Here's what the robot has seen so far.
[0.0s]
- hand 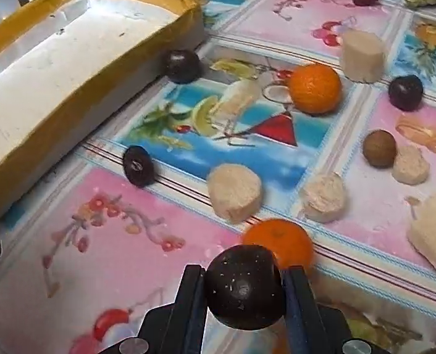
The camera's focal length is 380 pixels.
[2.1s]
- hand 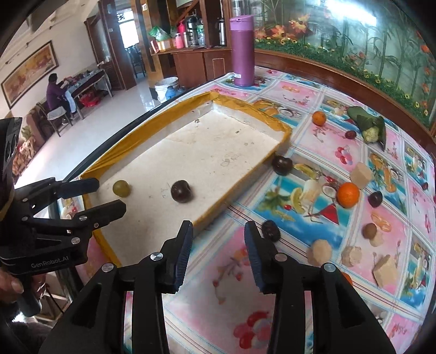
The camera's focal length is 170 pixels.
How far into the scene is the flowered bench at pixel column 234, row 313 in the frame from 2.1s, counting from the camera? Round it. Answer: About 0.13 meters.
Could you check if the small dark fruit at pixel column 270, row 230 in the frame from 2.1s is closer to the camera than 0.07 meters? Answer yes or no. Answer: No.
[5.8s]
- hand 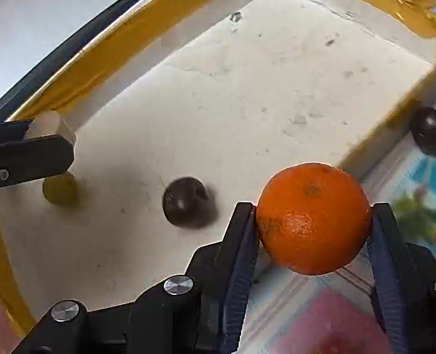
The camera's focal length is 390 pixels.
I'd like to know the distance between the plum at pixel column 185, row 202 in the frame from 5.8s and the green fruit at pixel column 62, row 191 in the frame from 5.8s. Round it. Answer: About 0.10 meters.
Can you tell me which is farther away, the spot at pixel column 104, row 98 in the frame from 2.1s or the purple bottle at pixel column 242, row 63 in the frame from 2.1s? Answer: The spot at pixel column 104, row 98 in the frame from 2.1s.
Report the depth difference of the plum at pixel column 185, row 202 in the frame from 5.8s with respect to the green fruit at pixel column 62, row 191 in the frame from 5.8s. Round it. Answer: About -0.04 meters.
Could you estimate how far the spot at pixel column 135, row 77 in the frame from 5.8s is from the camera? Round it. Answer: About 0.29 meters.
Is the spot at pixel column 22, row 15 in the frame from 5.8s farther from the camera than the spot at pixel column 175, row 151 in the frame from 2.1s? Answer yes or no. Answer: Yes.
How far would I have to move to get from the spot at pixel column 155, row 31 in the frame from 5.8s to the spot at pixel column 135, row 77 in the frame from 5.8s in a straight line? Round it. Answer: About 0.04 meters.
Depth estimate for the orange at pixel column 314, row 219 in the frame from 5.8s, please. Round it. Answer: About 0.10 meters.
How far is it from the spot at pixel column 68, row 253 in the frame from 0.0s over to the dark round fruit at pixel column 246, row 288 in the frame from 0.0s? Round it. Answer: About 0.13 meters.
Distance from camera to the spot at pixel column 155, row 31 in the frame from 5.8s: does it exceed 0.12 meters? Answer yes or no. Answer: Yes.
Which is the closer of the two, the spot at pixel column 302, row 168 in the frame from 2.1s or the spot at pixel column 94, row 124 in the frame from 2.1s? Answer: The spot at pixel column 302, row 168 in the frame from 2.1s.
